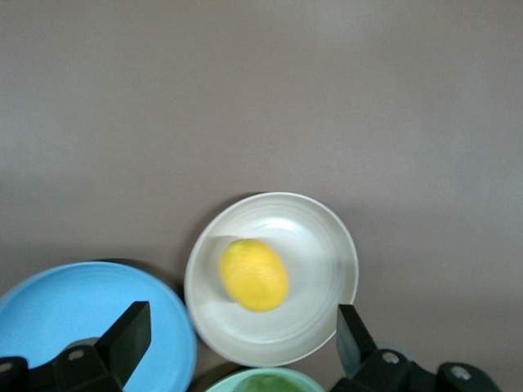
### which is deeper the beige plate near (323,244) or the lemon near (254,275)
beige plate

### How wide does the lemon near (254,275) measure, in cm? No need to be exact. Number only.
6

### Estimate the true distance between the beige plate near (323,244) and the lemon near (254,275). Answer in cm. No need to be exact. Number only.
10

